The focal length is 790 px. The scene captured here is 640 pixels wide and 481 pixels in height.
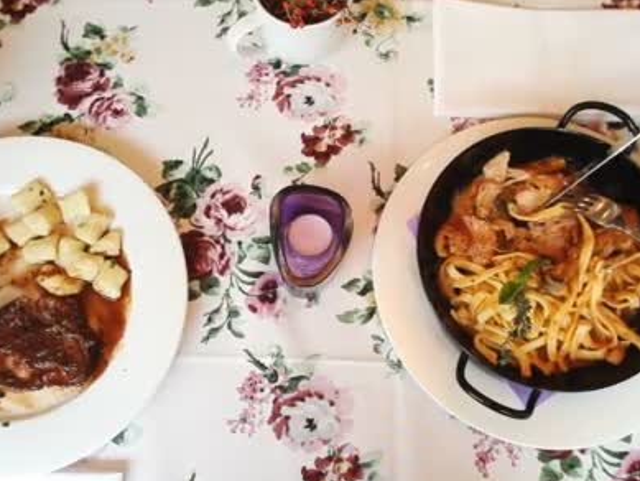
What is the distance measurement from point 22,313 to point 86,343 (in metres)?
0.09

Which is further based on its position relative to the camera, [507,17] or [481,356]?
[507,17]

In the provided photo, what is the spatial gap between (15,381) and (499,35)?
0.75 m

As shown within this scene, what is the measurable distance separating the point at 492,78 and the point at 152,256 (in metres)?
0.50

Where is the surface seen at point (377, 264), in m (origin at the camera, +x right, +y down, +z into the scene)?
(0.07, 0.03, 0.96)

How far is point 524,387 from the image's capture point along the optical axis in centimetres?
89

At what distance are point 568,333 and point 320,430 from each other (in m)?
0.30

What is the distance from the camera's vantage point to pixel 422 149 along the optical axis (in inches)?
40.5

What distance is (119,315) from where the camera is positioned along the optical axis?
922 mm

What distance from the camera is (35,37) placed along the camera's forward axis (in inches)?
41.7

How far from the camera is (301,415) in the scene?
0.91 meters

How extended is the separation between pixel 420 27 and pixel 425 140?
0.17 meters

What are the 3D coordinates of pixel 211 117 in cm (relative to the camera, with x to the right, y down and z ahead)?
(-14, -16, 104)

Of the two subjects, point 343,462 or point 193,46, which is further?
point 193,46

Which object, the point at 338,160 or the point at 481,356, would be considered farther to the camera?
the point at 338,160

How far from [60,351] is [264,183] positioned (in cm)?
32

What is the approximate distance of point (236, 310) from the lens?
95cm

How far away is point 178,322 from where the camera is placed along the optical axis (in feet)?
2.98

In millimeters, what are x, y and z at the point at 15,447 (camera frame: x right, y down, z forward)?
(-334, 226, 853)

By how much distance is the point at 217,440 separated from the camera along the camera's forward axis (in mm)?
896

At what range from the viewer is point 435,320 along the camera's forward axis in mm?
933
